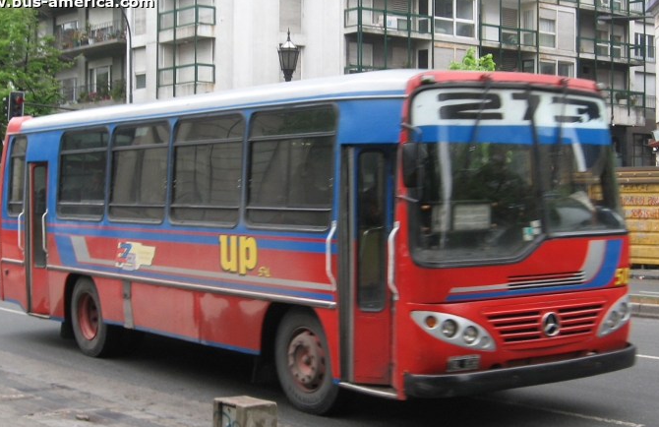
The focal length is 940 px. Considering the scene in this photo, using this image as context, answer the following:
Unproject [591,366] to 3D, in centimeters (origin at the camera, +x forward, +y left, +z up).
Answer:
(754, -210, -123)

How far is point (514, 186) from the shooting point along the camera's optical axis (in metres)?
7.44

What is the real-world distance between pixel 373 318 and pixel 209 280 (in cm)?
243

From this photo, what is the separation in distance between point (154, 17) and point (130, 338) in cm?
3483

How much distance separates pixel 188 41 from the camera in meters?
42.8

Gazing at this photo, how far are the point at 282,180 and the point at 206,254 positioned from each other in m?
1.41

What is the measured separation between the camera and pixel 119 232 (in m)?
10.8

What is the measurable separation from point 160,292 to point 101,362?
174cm

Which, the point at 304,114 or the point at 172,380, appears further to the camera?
the point at 172,380

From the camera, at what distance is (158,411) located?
27.5 ft

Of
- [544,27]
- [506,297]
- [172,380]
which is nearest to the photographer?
[506,297]

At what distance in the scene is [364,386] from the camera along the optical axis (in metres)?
7.45

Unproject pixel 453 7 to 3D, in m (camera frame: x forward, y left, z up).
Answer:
(45.60, -6.03, 9.99)

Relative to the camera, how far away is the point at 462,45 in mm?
45791

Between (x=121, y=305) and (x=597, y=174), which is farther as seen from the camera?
(x=121, y=305)

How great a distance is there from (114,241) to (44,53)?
43.2 metres

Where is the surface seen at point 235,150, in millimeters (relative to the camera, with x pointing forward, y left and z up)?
(9053, 908, 613)

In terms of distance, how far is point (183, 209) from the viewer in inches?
384

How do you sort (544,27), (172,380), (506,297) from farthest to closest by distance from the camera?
1. (544,27)
2. (172,380)
3. (506,297)

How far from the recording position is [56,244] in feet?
39.5

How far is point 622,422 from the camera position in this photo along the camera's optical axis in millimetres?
7724

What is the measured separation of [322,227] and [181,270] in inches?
94.3
